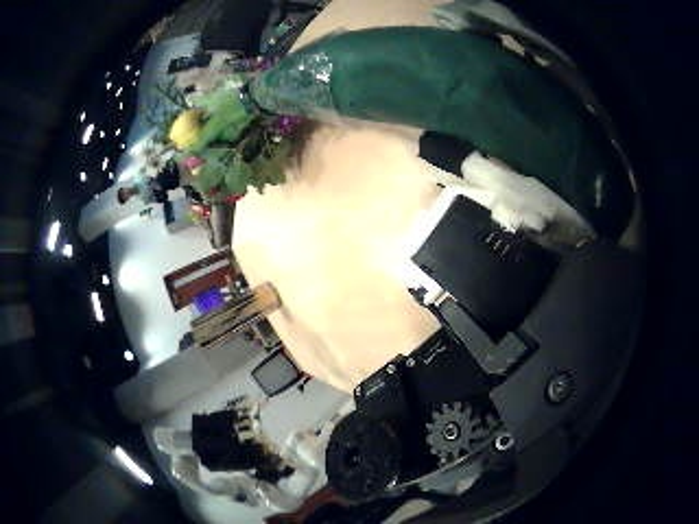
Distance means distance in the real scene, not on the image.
Distance from pixel column 324, row 245 to pixel column 320, row 232? -> Estimated: 22 mm.
Distance from pixel column 315, row 147 to pixel column 302, row 219? -> Estimated: 118 mm.
Distance from pixel column 376, row 147 to pixel column 285, row 300? -> Estimated: 457 mm.
How far does pixel column 285, row 300 lie from the point of view of this shot? -> Roughly 474 mm.
If you measured from the camera, how much farther would pixel column 302, row 219 be than pixel column 359, row 180? -> Roughly 96 mm.
What's the z-distance of pixel column 320, row 232 from the camera? -> It's 255 mm away.
Depth reading at pixel column 324, row 245? -> About 259 mm from the camera.
